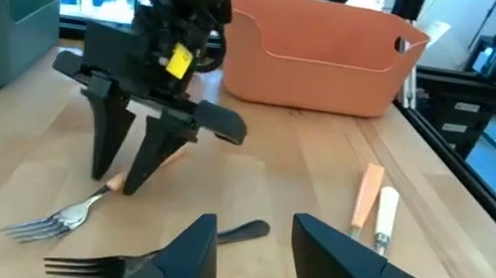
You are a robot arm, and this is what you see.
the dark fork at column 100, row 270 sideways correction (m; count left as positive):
0.092
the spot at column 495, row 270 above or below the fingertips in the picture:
below
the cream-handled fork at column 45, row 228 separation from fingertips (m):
0.229
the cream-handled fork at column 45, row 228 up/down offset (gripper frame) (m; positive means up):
-0.089
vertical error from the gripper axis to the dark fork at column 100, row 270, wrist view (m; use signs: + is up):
-0.102
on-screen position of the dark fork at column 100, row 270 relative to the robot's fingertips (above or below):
below
